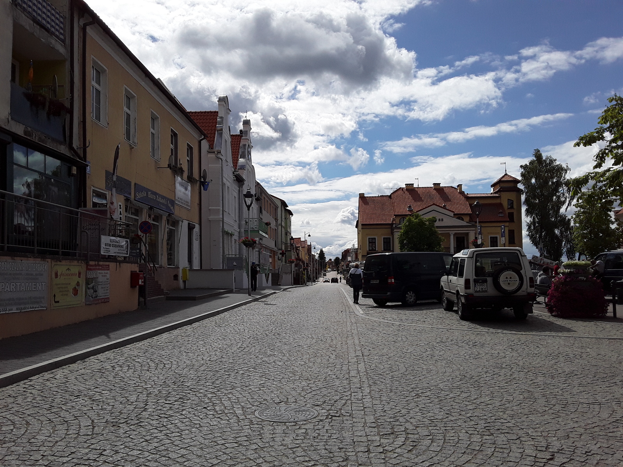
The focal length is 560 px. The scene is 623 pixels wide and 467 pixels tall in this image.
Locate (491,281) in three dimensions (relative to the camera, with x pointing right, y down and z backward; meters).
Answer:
(4.47, 1.18, -13.99)

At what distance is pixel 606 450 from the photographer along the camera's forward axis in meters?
4.40

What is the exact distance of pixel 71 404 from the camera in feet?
19.5

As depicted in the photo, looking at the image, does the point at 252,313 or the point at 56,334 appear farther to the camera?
the point at 252,313

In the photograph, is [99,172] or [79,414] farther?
[99,172]

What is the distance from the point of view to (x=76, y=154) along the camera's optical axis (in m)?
16.5

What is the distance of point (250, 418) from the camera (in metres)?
5.32

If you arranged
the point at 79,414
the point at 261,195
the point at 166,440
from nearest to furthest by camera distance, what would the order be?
the point at 166,440
the point at 79,414
the point at 261,195

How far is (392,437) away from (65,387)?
4225mm

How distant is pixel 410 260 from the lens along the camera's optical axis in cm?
2033

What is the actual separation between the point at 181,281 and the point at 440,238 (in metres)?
50.2

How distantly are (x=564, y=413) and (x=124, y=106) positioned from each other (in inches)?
745

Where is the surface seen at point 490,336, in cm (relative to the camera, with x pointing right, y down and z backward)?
(364, 210, -1148)

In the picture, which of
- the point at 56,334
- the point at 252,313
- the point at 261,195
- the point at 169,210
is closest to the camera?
the point at 56,334

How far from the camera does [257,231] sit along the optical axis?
44281 mm

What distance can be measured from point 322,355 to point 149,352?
2.95 meters

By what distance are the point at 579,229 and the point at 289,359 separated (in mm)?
38153

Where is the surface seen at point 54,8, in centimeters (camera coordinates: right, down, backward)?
(-712, -625, -1563)

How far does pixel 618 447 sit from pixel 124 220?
18602 mm

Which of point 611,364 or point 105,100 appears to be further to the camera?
point 105,100

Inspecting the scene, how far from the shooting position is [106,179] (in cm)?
1862

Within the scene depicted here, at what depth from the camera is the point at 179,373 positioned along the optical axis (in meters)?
7.59

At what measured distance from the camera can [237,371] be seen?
306 inches
